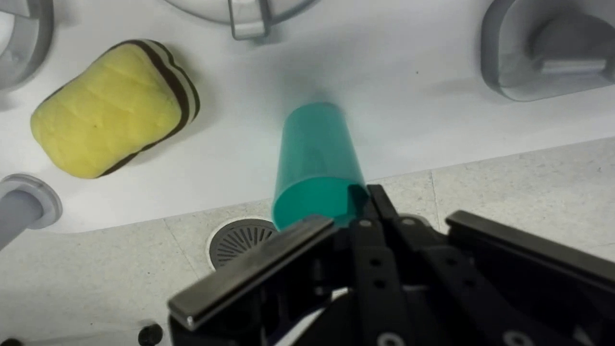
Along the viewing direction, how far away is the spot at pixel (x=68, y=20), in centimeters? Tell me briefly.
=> Close to 19.9 cm.
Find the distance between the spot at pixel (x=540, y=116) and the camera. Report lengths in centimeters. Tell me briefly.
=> Roughly 21.4 cm from the viewpoint.
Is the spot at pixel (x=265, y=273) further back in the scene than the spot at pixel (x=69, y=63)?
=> no
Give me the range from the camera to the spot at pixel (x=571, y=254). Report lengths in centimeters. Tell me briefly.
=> 9.8 cm or so.
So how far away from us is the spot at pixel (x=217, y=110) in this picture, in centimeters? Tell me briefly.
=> Approximately 22.1 cm.
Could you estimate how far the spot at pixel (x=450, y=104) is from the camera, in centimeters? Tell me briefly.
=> Estimated at 21.2 cm.
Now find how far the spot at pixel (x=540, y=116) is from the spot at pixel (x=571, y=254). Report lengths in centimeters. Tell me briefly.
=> approx 14.6 cm
